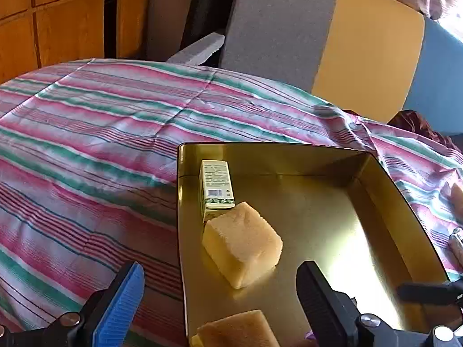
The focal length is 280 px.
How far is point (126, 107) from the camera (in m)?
0.452
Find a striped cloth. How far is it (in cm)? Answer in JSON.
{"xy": [55, 171], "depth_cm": 31.8}
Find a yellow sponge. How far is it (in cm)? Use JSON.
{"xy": [242, 242], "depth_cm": 23.9}
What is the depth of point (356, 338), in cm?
6.8
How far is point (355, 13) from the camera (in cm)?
76.7
